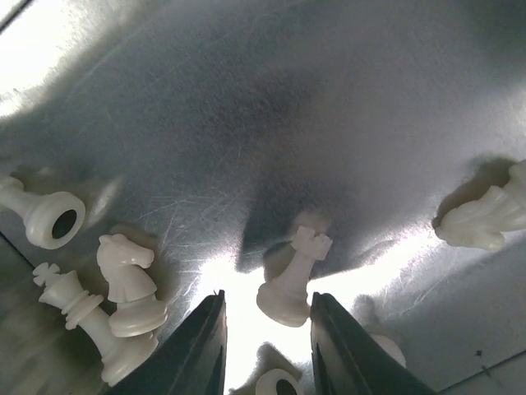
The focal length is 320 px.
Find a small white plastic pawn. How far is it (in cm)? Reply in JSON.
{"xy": [53, 217], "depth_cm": 9.2}
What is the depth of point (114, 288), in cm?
10.1
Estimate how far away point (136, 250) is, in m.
0.102
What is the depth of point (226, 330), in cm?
10.8
